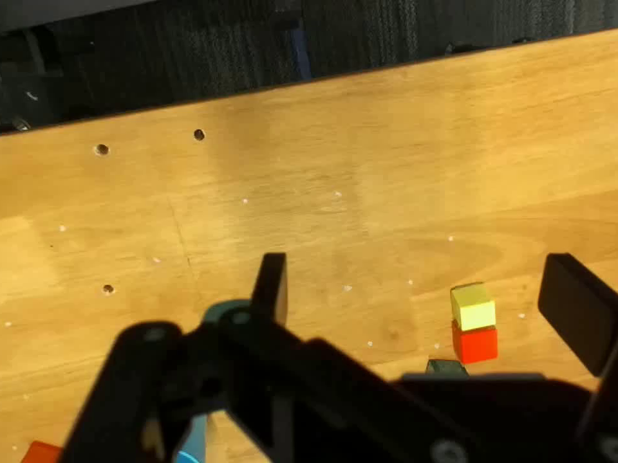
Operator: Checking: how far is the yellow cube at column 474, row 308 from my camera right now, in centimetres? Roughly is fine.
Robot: 46 centimetres.
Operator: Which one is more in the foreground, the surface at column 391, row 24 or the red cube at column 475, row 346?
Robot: The red cube at column 475, row 346.
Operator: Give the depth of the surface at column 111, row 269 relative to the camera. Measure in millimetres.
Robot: 447 millimetres.
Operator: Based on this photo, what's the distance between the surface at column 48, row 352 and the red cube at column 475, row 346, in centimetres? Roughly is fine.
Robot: 43 centimetres.
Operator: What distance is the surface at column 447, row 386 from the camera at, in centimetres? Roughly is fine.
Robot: 9 centimetres.
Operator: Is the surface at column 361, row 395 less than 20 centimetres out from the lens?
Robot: Yes.
